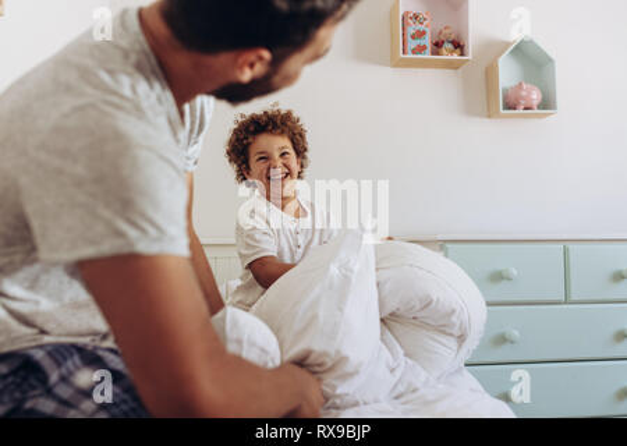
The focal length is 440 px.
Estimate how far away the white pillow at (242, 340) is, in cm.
52.9
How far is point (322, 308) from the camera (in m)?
0.60
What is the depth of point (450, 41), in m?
1.77
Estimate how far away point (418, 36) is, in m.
1.72
